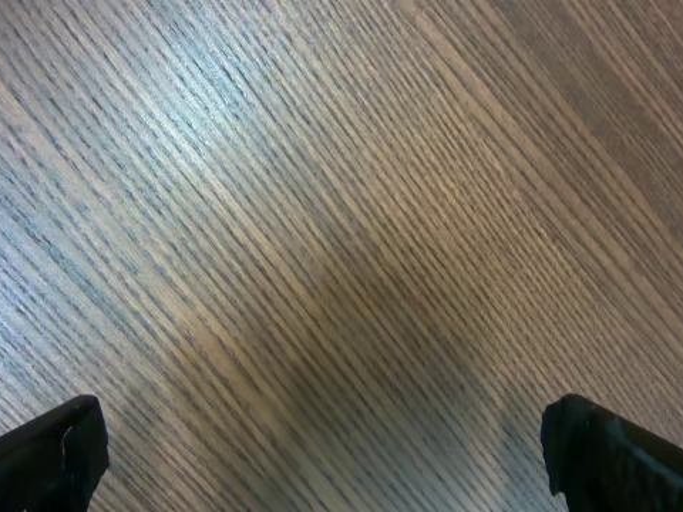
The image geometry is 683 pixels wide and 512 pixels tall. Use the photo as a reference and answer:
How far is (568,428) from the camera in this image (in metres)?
0.09

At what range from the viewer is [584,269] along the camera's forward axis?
0.13 metres

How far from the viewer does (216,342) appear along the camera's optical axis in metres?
0.12

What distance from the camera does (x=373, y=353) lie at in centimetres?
12.4

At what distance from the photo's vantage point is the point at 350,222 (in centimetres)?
12.2

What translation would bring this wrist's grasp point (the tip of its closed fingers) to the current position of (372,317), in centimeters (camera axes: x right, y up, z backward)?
(1.1, 1.7, -2.9)

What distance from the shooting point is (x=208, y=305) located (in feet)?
0.39

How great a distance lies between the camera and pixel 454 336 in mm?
127

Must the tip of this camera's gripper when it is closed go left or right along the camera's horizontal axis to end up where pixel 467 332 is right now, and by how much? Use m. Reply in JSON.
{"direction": "right", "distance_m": 0.037}

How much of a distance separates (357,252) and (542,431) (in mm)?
70

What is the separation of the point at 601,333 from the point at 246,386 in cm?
10.0

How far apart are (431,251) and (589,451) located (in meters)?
0.06

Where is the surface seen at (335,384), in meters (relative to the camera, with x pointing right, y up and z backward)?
(-0.002, -0.034, -0.124)

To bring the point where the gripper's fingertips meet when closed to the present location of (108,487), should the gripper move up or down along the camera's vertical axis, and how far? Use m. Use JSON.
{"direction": "down", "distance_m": 0.026}

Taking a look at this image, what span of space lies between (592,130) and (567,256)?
0.04m

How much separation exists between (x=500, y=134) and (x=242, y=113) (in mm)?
69

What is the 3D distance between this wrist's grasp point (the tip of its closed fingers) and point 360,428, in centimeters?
3.3

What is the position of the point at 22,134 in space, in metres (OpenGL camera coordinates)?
(-0.078, 0.030, -0.111)

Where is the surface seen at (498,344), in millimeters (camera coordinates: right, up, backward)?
(44, -25, -129)

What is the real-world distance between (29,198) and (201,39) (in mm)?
58

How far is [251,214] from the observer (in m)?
0.12

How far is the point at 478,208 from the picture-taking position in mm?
126
